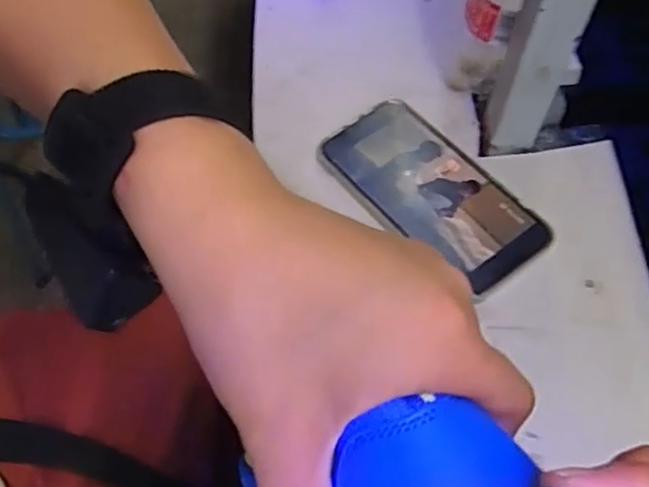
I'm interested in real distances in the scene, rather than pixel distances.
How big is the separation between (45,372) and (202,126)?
438 mm

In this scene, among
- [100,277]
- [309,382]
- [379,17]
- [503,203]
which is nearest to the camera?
[309,382]

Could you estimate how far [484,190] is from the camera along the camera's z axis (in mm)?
477

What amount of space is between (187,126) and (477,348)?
11.9 cm

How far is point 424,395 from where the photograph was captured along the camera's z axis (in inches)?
8.00

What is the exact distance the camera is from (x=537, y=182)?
48.3 centimetres

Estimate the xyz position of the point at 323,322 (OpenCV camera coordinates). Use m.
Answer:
(-0.001, 0.024, 0.201)

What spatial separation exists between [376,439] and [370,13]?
1.553ft

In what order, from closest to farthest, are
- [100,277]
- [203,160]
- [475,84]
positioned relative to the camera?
[203,160], [100,277], [475,84]

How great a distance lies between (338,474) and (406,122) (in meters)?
0.35

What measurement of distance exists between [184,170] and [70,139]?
1.97 inches

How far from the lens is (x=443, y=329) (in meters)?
0.20

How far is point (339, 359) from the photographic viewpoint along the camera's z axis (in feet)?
0.65

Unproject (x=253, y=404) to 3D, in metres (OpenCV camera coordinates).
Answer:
(-0.022, 0.050, 0.202)

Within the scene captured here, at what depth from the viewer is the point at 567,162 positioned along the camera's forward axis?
48.9 cm

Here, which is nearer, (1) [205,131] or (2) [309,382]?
(2) [309,382]

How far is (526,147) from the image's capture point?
0.50 metres

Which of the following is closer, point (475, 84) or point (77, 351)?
point (475, 84)

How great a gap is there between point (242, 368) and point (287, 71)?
0.39 metres

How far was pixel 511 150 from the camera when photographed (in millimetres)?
499

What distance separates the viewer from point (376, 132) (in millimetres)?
504

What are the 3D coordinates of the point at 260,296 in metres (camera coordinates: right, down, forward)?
(-0.020, 0.016, 0.202)

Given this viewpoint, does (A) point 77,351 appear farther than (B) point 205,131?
Yes
